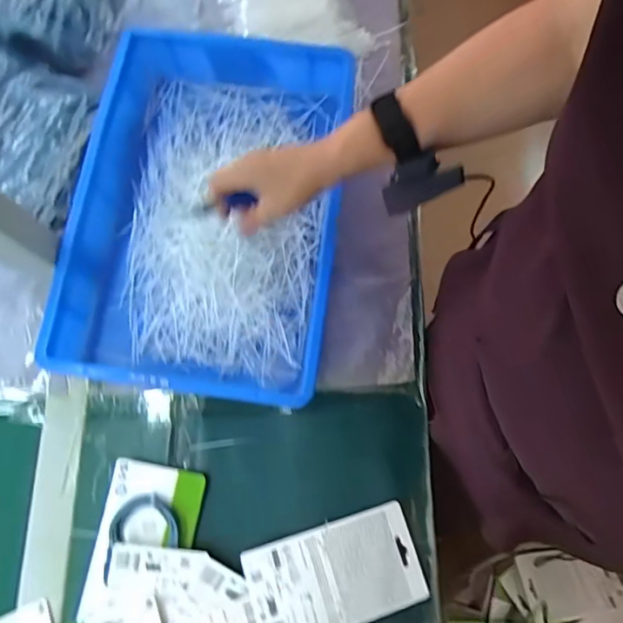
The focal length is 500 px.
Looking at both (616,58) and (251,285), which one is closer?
(616,58)

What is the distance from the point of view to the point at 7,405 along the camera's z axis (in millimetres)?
587

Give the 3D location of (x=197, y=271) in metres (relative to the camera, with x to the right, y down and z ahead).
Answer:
(-0.130, -0.045, 0.569)

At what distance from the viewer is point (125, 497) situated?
54.2 centimetres

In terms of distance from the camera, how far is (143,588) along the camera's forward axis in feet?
1.688

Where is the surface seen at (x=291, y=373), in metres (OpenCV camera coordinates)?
(-0.023, 0.072, 0.577)

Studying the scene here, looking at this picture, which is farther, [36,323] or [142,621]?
[36,323]

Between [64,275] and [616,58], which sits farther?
[64,275]

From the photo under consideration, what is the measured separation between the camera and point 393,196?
0.443 m

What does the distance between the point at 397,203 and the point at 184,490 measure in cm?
37.9

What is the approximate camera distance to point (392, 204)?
0.446 m

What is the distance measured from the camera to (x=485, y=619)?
0.803 metres

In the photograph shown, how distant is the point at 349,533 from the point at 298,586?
2.93 inches

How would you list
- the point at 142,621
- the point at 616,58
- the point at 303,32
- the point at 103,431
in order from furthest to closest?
the point at 303,32
the point at 103,431
the point at 142,621
the point at 616,58

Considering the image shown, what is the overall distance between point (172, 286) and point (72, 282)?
0.106m

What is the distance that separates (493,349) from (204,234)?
36.6 centimetres

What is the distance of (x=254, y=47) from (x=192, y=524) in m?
0.555

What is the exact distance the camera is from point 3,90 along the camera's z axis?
1.978ft

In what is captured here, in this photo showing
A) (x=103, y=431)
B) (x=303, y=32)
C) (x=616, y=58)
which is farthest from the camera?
(x=303, y=32)

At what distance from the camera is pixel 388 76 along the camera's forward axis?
0.659 m

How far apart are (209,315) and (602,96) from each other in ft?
1.453

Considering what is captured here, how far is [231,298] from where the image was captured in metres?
0.565

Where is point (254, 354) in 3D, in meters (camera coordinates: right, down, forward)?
(-0.066, 0.050, 0.571)
